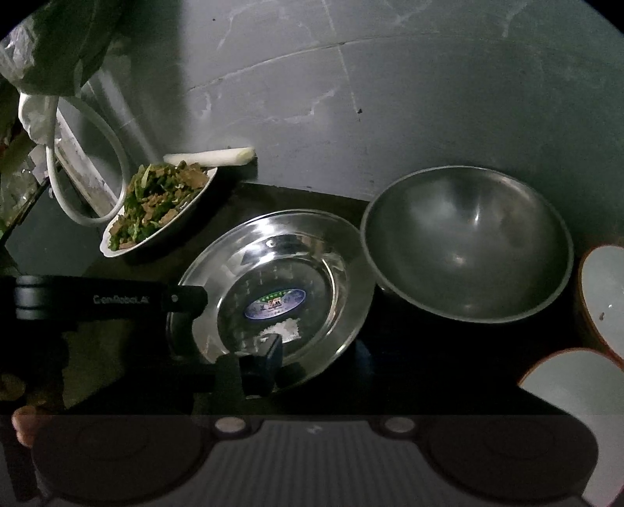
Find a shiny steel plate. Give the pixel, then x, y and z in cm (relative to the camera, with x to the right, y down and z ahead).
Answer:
[312, 242], at (-0.2, -1.8, 20.9)

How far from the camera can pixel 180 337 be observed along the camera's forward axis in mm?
183

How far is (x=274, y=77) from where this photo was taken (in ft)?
0.688

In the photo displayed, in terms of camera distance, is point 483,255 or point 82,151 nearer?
point 483,255

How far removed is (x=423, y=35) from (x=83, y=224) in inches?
24.37

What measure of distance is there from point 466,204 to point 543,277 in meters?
0.073

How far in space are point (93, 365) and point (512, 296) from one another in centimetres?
36.9

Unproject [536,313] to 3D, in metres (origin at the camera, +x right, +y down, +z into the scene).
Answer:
(0.096, 0.020, 0.098)

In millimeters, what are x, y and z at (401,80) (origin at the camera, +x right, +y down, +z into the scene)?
(57, -124, 157)

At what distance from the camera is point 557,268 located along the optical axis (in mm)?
111

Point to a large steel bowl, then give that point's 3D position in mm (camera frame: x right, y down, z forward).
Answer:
(468, 242), at (100, -17, 171)

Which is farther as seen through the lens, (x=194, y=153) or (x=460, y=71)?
(x=194, y=153)

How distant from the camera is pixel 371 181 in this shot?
0.245m

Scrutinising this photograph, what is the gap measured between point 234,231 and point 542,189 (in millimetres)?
236

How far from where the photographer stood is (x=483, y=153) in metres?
0.161

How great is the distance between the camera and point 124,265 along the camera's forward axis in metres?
0.328

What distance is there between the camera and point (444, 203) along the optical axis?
0.585 ft

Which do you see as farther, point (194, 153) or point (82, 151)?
point (82, 151)

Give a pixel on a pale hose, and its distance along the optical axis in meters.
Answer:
(124,171), 0.505 meters

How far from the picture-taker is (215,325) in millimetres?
196
